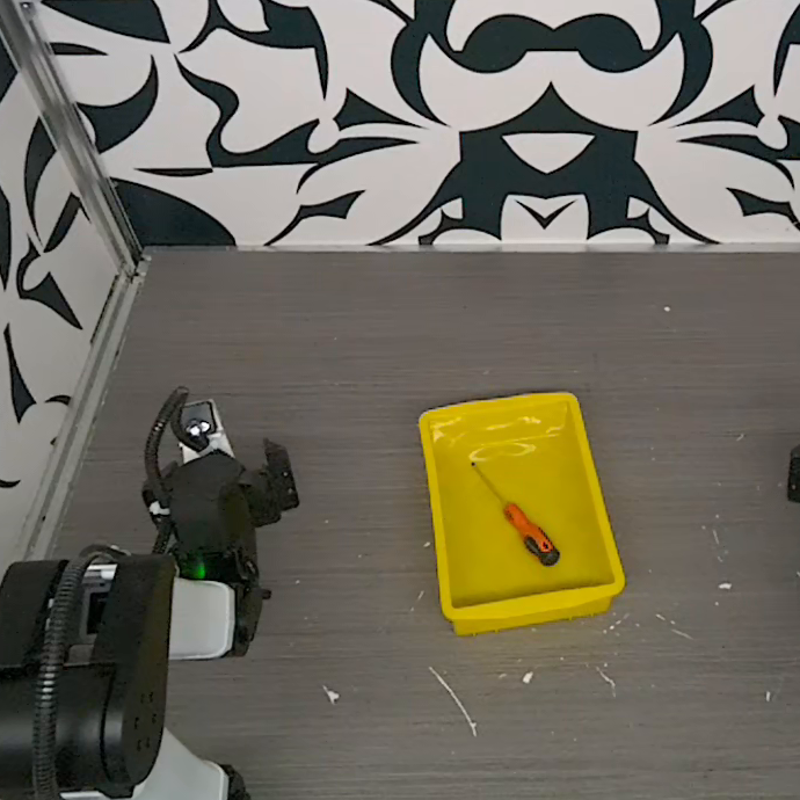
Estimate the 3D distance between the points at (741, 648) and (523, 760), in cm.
24.3
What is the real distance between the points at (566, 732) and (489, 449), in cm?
31.9
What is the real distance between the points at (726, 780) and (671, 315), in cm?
57.3
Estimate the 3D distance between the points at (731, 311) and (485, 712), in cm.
62.3
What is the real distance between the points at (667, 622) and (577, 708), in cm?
13.0
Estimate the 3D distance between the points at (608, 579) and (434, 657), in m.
0.195
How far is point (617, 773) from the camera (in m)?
0.813
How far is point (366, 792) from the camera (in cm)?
80.3
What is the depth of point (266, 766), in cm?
81.9
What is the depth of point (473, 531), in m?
0.964
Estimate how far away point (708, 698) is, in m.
0.851
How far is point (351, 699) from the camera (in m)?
0.853
